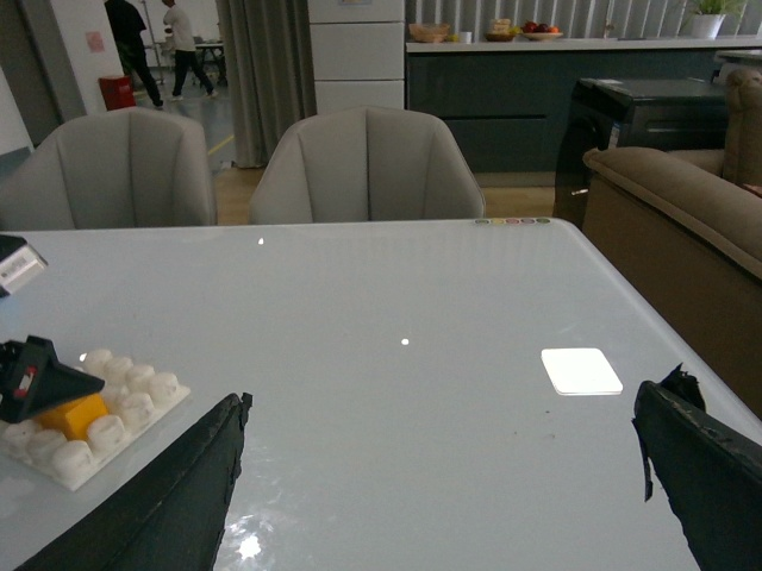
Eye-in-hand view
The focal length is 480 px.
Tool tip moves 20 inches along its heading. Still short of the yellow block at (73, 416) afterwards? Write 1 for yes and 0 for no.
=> 0
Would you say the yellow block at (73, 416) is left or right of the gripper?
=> For the yellow block at (73, 416), it's left.
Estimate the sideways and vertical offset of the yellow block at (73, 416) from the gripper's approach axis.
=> It's 10.2 inches to the left and 8.3 inches down in the gripper's frame.
